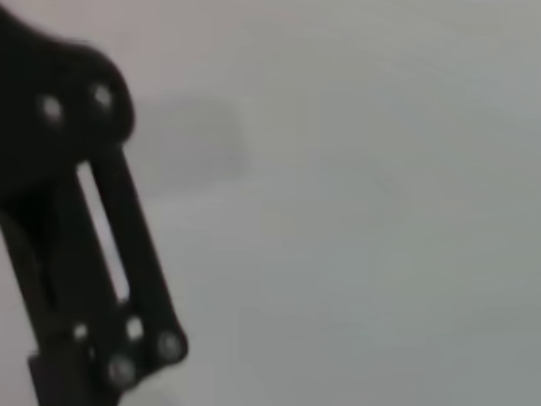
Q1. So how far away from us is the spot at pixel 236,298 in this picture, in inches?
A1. approx. 13.9 inches

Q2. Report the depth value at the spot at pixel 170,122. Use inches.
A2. approx. 16.1 inches

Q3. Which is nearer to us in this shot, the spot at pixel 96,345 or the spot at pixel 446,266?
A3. the spot at pixel 96,345

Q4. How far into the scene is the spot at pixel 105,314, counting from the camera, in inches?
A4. approx. 6.3 inches

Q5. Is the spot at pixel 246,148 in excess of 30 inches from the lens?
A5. no

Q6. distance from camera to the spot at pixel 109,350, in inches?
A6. approx. 6.3 inches

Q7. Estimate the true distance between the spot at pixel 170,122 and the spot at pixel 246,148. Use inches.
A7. approx. 1.3 inches

